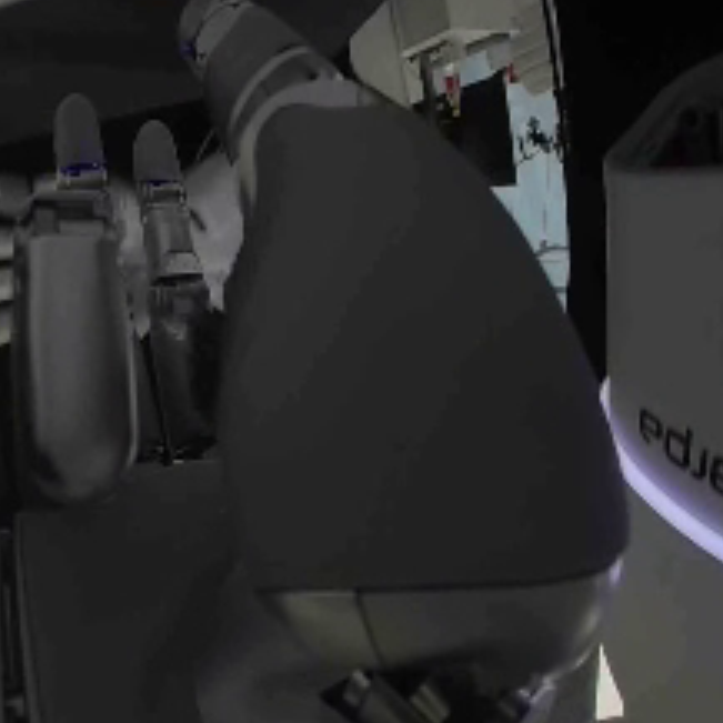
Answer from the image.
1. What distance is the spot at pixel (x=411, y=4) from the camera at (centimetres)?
144.8 centimetres.
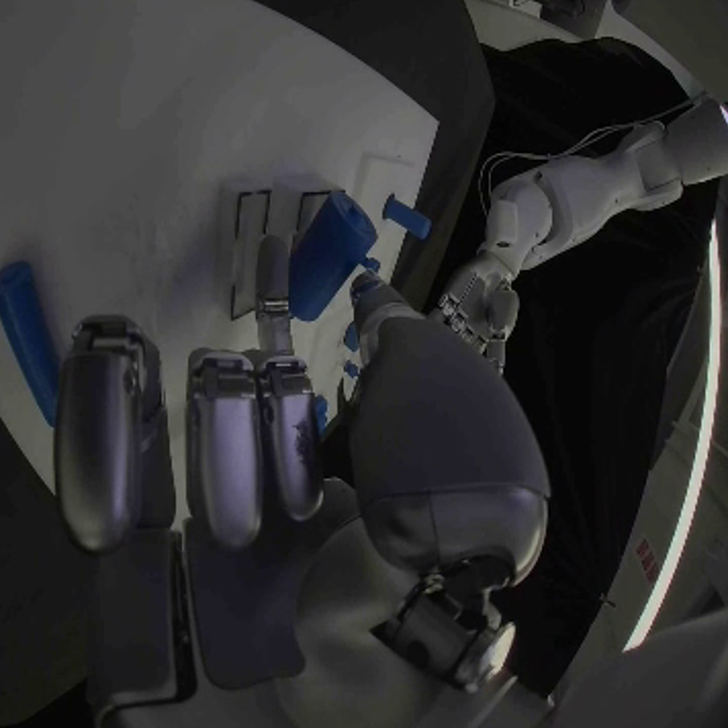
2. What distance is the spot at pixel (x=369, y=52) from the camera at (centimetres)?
12.9 centimetres.
